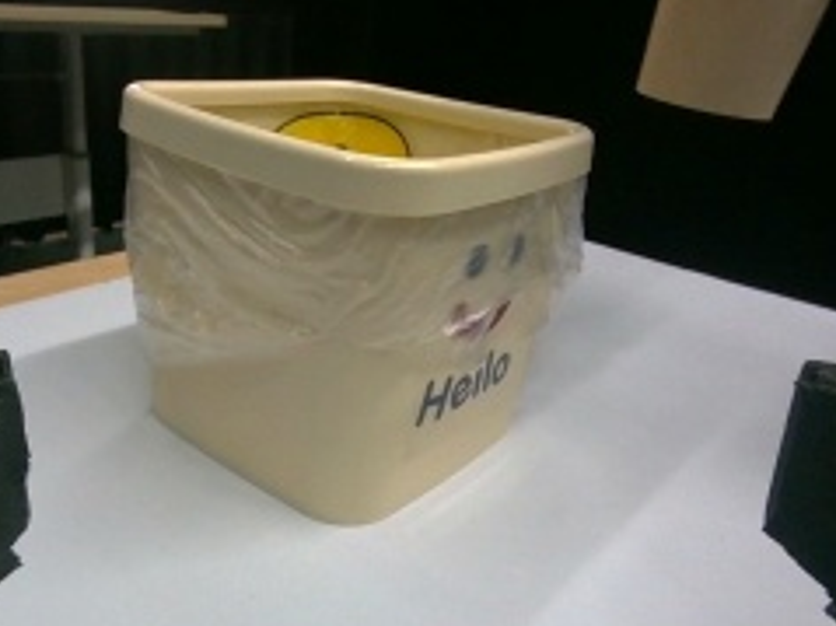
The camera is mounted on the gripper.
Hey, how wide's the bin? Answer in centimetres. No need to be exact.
18
